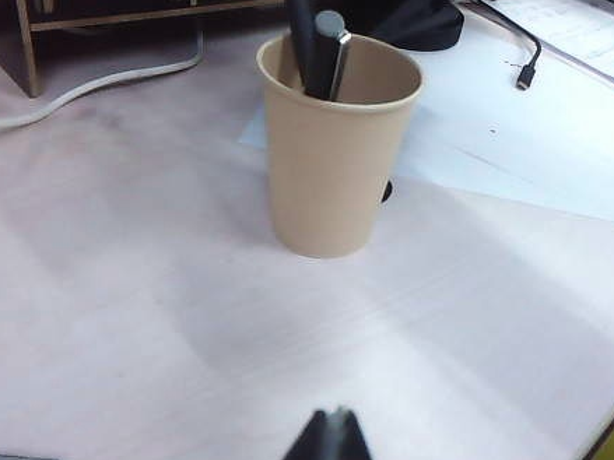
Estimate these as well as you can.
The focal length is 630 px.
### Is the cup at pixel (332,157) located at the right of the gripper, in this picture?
no

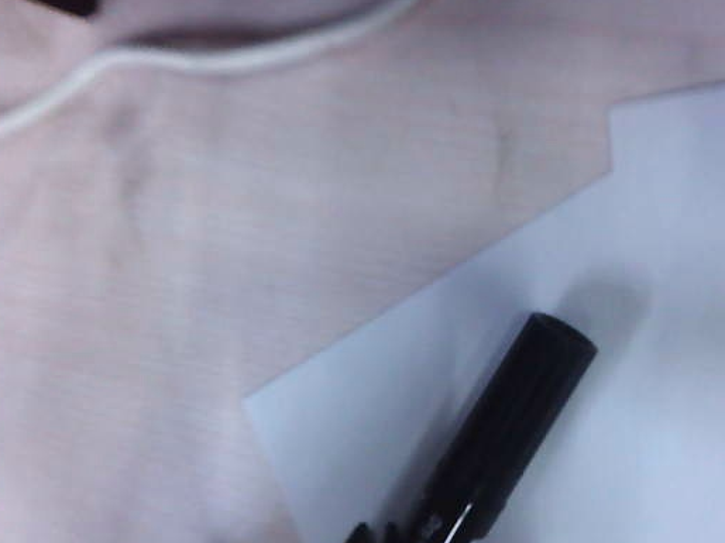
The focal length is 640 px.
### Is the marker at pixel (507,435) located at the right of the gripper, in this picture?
yes

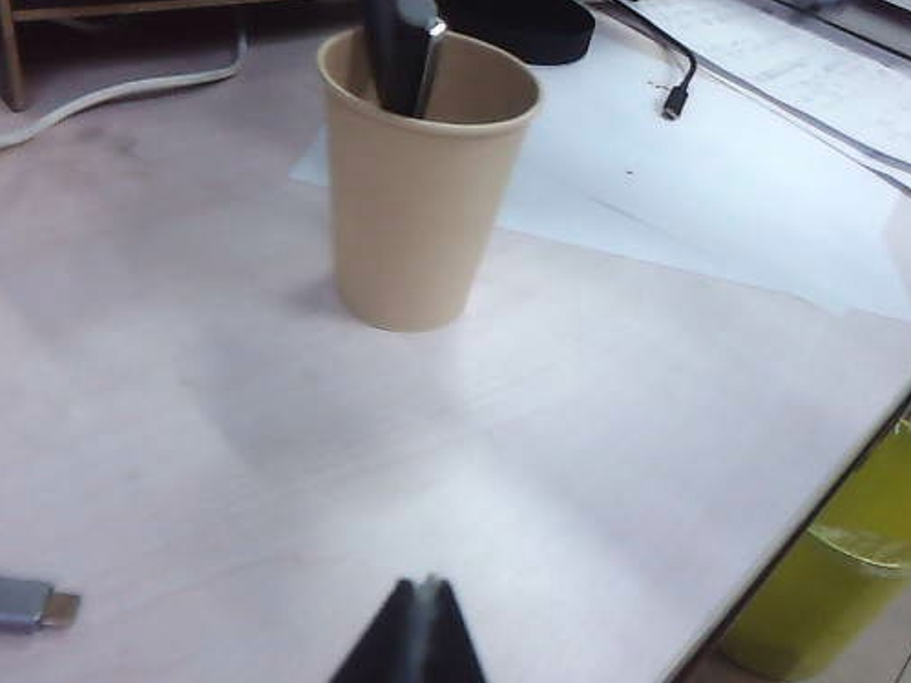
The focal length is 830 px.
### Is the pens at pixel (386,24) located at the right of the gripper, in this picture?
no

